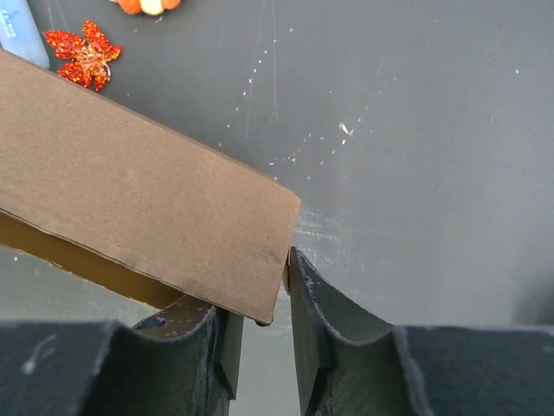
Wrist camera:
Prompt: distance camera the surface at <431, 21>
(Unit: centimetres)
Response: 28 centimetres

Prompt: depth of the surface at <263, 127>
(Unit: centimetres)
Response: 26 centimetres

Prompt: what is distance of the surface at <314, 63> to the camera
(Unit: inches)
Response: 10 inches

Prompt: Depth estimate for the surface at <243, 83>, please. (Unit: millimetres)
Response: 257 millimetres

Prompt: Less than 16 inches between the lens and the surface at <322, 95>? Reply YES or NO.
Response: YES

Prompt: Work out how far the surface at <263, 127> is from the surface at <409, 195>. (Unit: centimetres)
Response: 13 centimetres

